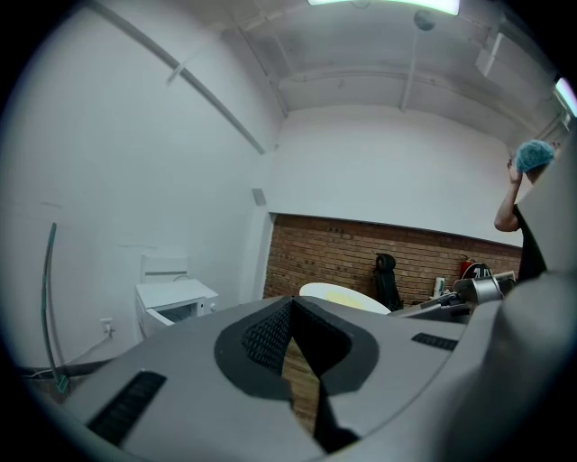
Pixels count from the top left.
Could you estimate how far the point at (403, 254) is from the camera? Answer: ~115.4 cm
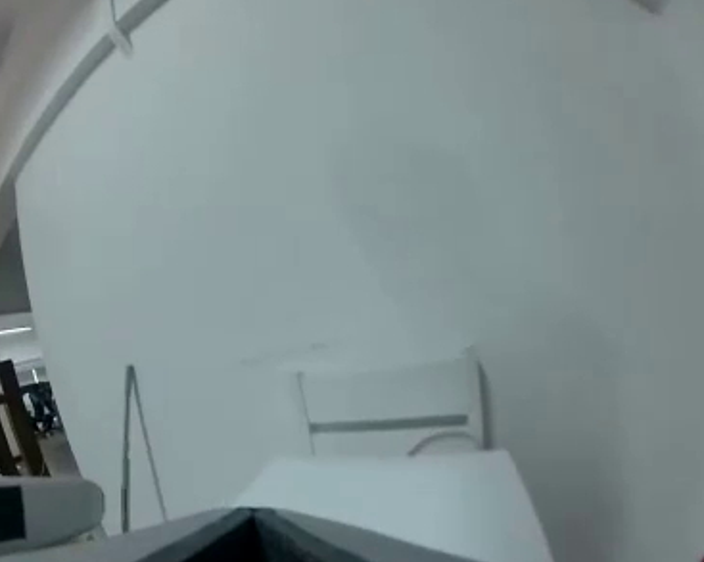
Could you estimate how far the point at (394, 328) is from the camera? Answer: ~54.8 cm
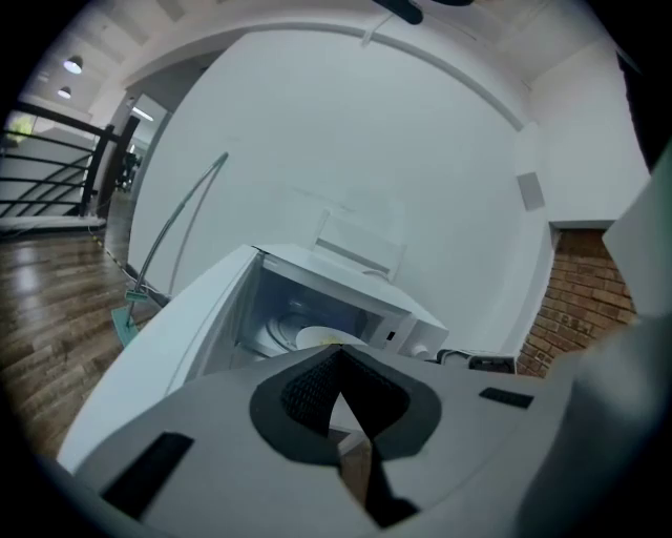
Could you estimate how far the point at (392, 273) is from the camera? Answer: ~61.0 cm
